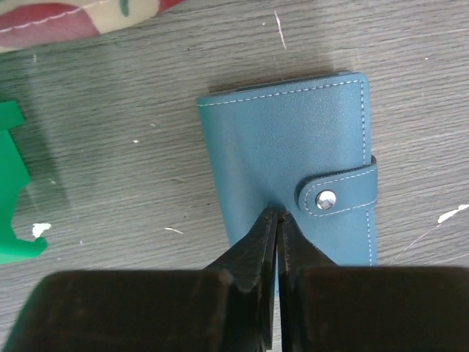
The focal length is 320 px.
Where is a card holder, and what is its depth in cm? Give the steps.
Position in the image: (287, 128)
Edge pixels: (215, 183), (376, 166)
Apparent size = sqrt((376 - 215)^2 + (183 - 166)^2) = 162 px
Physical size ≈ 7.2 cm
Distance = focal length * physical size / apparent size = 320 * 7.2 / 162 = 14.2 cm
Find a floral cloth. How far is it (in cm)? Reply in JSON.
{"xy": [17, 23], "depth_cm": 10.6}
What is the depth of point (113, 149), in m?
0.150
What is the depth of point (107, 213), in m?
0.160
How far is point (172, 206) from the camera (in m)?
0.164
